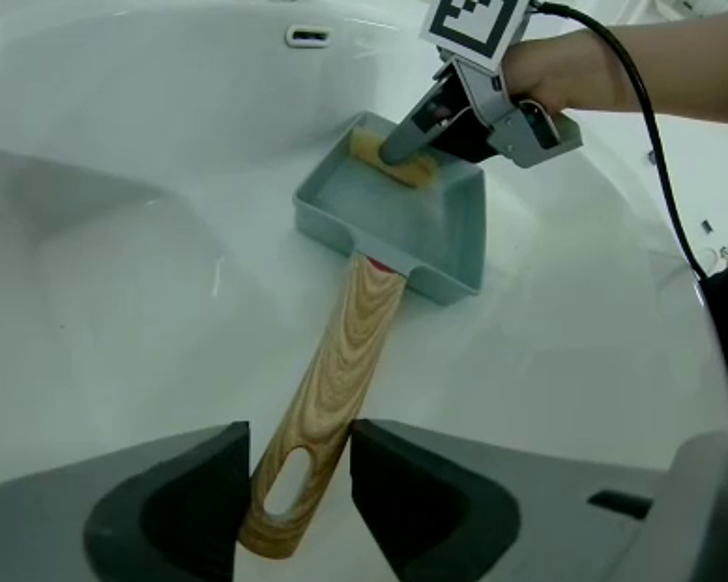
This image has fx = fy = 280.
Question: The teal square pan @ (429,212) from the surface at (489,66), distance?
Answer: 15.3 cm

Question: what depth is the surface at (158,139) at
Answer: 15.0 cm

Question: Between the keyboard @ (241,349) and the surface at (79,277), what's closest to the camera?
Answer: No keyboard visible

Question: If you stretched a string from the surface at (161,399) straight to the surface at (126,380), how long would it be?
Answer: 2.4 cm

